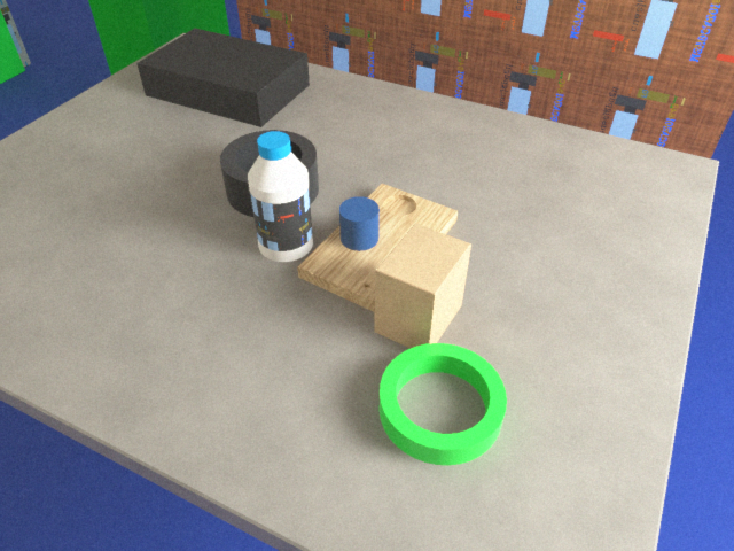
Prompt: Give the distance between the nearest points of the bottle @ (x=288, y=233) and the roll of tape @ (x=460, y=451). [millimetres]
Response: 176 mm.

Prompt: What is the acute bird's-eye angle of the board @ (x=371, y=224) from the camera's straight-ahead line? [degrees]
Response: 31°.

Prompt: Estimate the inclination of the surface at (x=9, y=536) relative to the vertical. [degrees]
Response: 90°.

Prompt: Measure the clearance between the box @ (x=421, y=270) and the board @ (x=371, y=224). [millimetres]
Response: 5 mm.

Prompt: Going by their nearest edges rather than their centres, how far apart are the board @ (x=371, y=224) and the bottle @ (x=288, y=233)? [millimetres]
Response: 13 mm.

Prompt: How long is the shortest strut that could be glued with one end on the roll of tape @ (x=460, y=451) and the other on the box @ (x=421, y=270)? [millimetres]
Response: 4 mm.

